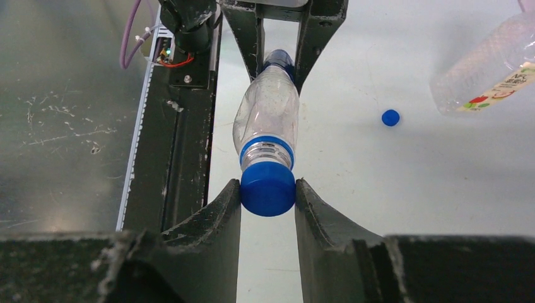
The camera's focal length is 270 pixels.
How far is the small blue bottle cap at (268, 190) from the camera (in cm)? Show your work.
True span: about 2.9 cm
Edge pixels: (268, 161), (268, 216)
Span in the image = 216 - 161 = 55 px
Depth = focal length * true span / span in the image = 270 * 2.9 / 55 = 14.2 cm
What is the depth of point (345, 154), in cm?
48.3
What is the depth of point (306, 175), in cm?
46.7
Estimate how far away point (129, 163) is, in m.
0.448
